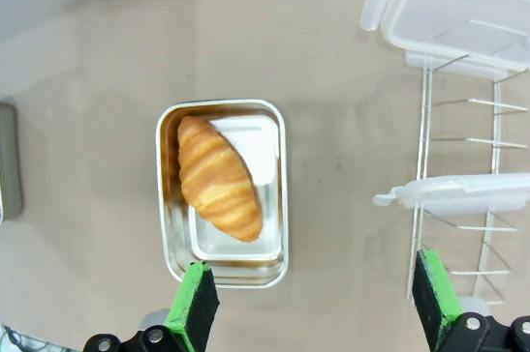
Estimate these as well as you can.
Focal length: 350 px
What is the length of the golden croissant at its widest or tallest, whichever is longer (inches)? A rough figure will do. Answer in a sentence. The maximum extent of the golden croissant is roughly 5 inches.
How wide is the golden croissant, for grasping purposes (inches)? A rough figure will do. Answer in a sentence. From the image, the width of the golden croissant is estimated at 3 inches.
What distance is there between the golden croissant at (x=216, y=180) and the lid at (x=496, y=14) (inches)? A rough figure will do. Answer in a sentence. The golden croissant at (x=216, y=180) and the lid at (x=496, y=14) are 12 inches apart.
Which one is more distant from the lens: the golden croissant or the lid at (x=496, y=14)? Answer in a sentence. Of the pair the golden croissant and the lid at (x=496, y=14), the one farther out is the golden croissant.
